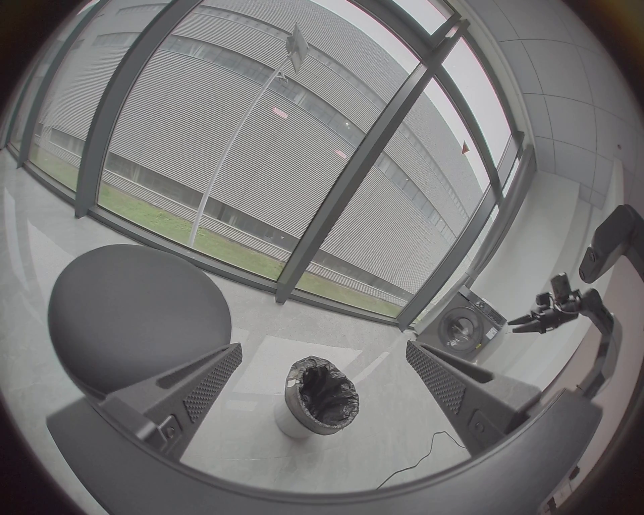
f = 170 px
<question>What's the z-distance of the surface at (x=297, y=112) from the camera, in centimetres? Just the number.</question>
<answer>73.5</answer>
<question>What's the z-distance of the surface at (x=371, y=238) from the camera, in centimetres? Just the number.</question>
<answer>126.4</answer>
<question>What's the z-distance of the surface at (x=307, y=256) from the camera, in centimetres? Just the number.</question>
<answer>102.3</answer>
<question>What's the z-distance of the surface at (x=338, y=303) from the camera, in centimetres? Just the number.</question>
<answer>147.6</answer>
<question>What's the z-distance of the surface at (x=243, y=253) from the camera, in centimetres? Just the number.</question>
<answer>105.3</answer>
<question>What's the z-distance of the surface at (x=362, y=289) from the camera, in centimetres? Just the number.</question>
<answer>150.3</answer>
